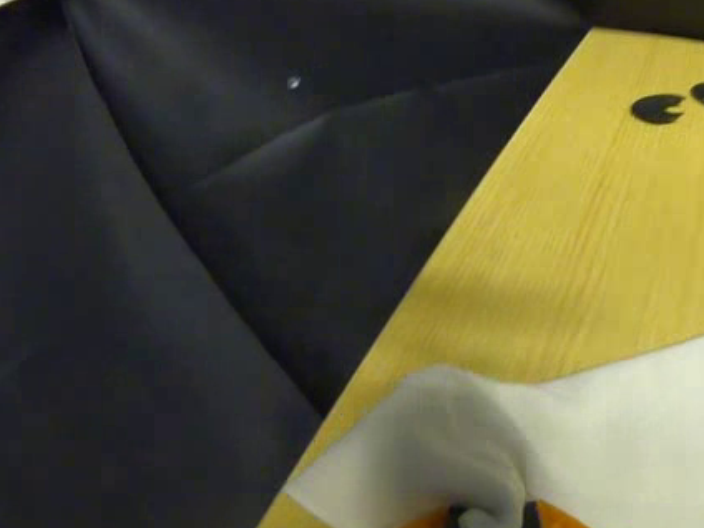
how far away is the surface at [633, 371] from the surface at [547, 32]
(in millimetres) Straight line: 453 millimetres.
Tell me the distance between the surface at [495, 68] and the surface at [329, 314]. (in millimetres) About 356 millimetres apart.
Which is further into the scene, the surface at [547, 32] or the surface at [329, 314]? The surface at [329, 314] is more distant.
the surface at [678, 70] further from lens than the surface at [535, 87]
Return a boolean. false
